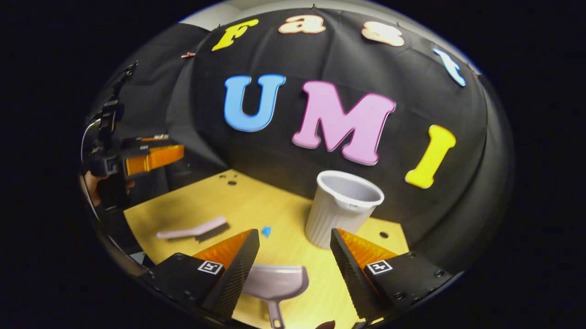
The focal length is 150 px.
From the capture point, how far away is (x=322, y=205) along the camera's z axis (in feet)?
1.196

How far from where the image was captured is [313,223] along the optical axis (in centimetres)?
41.4

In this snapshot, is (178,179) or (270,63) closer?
(270,63)

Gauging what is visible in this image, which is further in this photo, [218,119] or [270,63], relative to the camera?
[218,119]

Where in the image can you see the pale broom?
(194, 230)

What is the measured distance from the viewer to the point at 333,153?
1.792 ft

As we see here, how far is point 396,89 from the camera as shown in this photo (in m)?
0.349

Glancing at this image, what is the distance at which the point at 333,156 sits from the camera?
550 millimetres

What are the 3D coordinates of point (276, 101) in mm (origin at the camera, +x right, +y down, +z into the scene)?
(-72, -308, 534)

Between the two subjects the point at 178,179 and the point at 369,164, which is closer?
the point at 369,164

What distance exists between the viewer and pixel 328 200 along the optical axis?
339 millimetres

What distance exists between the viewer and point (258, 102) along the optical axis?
563 millimetres

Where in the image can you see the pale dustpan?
[277, 283]

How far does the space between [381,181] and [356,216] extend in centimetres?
29.3

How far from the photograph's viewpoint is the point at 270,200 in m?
0.643

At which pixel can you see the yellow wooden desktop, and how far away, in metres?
(229, 201), 0.573 metres

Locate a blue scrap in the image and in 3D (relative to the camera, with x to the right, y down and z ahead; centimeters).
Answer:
(266, 231), at (-9.1, 24.1, 44.4)

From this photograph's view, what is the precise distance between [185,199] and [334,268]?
63.9cm

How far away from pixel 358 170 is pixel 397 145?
7.55 inches

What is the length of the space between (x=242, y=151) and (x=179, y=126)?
0.375 meters

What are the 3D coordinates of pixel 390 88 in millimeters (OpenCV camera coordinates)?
(339, -316, 356)

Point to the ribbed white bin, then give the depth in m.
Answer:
[343,210], 0.319 m
